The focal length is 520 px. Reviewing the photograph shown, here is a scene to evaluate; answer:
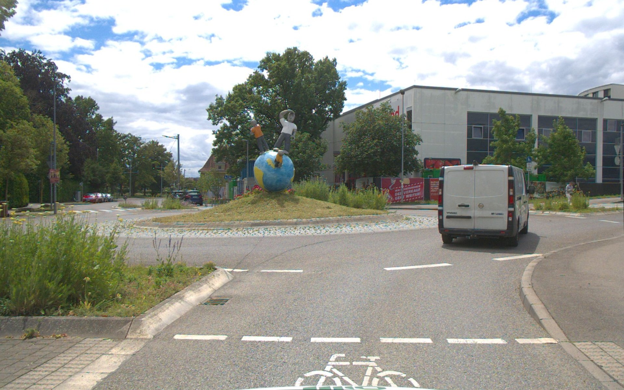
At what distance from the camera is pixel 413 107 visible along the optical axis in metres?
48.7

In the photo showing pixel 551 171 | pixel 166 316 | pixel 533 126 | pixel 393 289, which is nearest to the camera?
pixel 166 316

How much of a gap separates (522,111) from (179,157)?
142ft

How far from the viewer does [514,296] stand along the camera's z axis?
7264 mm

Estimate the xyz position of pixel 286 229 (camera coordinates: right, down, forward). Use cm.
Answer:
(-100, 116, 1695)

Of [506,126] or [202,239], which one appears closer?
[202,239]

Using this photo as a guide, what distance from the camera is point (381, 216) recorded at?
20014 mm

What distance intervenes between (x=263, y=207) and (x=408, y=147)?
22.6 meters

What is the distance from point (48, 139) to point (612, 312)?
44.3 metres

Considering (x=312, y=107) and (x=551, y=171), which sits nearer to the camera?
(x=551, y=171)

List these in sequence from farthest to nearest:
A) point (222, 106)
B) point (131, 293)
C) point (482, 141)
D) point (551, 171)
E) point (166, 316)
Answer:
point (222, 106) > point (482, 141) > point (551, 171) > point (131, 293) > point (166, 316)

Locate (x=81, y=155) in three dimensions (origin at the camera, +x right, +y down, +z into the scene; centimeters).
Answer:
(-3494, -510, 7792)

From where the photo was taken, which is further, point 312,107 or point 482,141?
point 312,107

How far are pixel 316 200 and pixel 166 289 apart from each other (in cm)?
1618

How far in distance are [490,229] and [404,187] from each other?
29395mm

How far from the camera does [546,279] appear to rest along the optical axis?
7.79m

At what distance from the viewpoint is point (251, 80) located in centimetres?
6369

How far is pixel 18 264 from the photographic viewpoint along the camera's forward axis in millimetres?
6353

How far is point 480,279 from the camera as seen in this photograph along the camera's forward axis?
28.0ft

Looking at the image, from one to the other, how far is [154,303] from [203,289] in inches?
48.2

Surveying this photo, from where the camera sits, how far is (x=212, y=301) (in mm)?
7138

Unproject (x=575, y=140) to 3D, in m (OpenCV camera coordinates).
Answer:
(22.29, -4.18, 45.28)

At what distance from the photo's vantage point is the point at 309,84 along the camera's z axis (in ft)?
182
